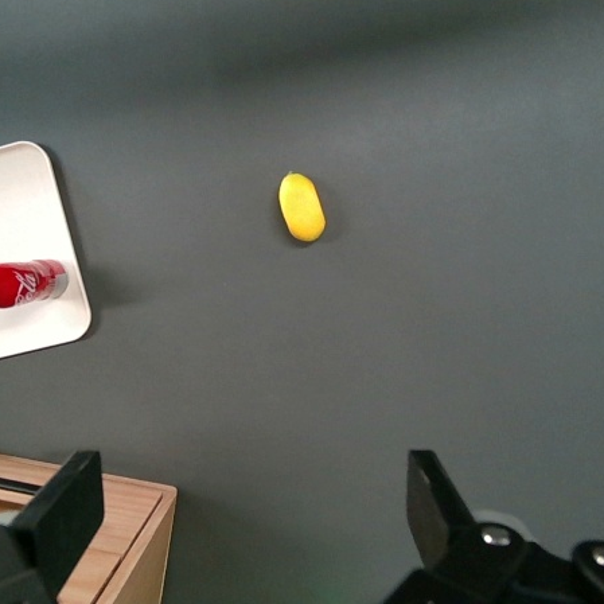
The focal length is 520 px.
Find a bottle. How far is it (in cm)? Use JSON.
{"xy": [4, 284], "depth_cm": 53.0}
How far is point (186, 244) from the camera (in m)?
0.660
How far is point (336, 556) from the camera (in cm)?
68.4
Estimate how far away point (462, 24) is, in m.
0.619
